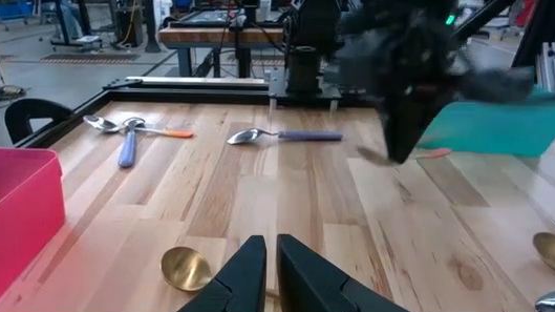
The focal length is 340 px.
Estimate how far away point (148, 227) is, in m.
0.32
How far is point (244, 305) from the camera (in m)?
0.06
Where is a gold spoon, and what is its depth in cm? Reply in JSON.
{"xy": [185, 266], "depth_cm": 26.4}
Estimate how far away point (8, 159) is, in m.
0.31
